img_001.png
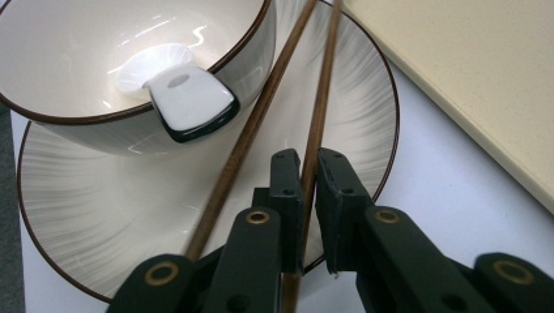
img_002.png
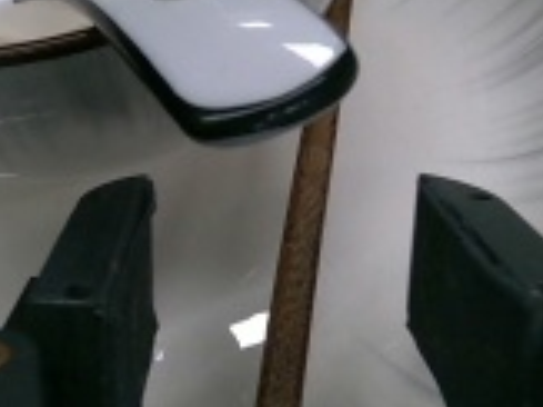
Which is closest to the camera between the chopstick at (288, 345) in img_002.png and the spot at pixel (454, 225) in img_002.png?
spot at pixel (454, 225) in img_002.png

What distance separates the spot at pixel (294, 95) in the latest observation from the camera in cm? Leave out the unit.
6.0

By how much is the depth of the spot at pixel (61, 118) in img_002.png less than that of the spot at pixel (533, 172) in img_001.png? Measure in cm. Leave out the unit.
3.9

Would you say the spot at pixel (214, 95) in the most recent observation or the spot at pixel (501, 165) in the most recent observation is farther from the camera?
spot at pixel (501, 165) in the most recent observation

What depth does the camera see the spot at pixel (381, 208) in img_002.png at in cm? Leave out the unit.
14.8

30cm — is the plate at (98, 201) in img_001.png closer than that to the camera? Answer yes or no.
Yes.

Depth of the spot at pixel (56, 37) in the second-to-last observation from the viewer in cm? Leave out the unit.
13.1

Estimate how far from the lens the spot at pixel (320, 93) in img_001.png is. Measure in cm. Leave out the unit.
15.7

